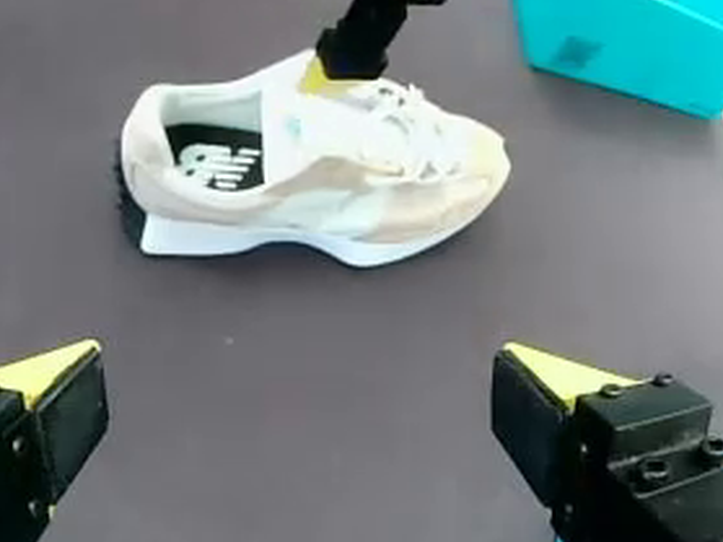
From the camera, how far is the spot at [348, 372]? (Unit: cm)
38.2 centimetres

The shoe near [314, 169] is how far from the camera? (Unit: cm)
31.1 centimetres

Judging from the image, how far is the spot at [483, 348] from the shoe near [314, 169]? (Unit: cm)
20.0 centimetres

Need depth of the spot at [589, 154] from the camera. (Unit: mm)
508 millimetres

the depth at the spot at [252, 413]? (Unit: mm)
356 millimetres

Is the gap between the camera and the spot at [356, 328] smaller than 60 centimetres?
Yes

